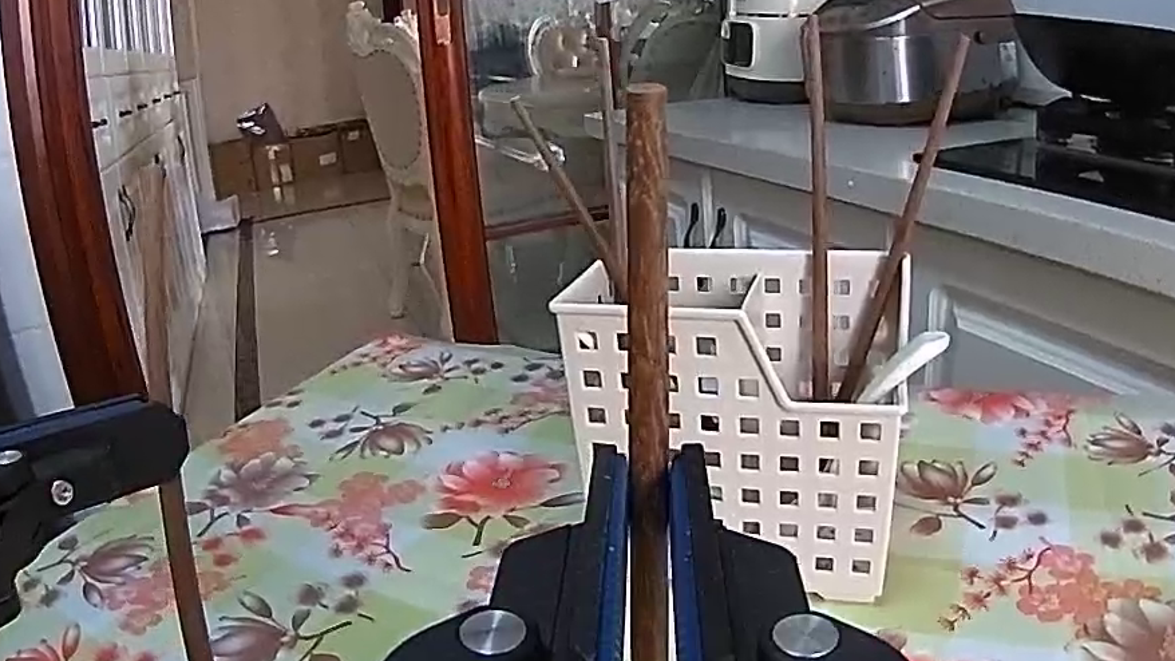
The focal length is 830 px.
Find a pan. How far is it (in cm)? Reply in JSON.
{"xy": [1098, 59], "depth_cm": 76.7}
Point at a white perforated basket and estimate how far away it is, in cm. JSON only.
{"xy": [800, 475], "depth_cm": 34.4}
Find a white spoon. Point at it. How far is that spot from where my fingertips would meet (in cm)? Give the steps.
Where the fingertips would meet: pixel (654, 497), depth ≈ 12.9 cm
White spoon: pixel (926, 343), depth ≈ 33.4 cm
Forward = object depth - fingertip depth = 33.4 - 12.9 = 20.5 cm
Right of the fingertips ≈ 11.6 cm
Down from the fingertips ≈ -0.6 cm
Total distance = √(forward² + right² + down²) = √(20.5² + 11.6² + (-0.6)²) = 23.6 cm
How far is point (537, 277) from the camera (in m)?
1.716
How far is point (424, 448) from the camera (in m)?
0.536
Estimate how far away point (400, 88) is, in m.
2.436
